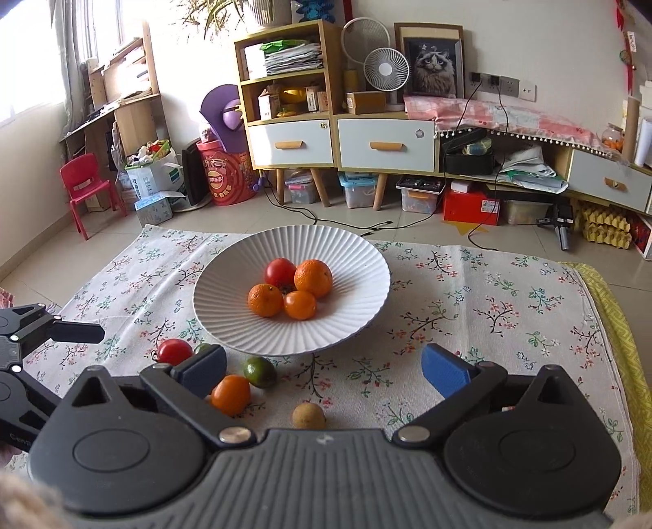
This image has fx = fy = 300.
1. How far does point (494, 453) lie from the point of view of this shot? Report lengths in centimeters. Digits only.
4.4
2. depth check: point (138, 396) beyond point (464, 73)?
no
3. Which is further into the scene, point (543, 280) or point (295, 215)?
point (295, 215)
4. Tell me the distance between point (494, 453) and point (543, 280). Report lengths in centimeters. Digits only.
36.4
5. Estimate the distance between the camera and point (366, 87). Report lengths in centimeters. Digits only.
106.4
6. Where along the depth axis is point (536, 455), counting from the camera? Report lengths in centimeters. Digits only.
4.1
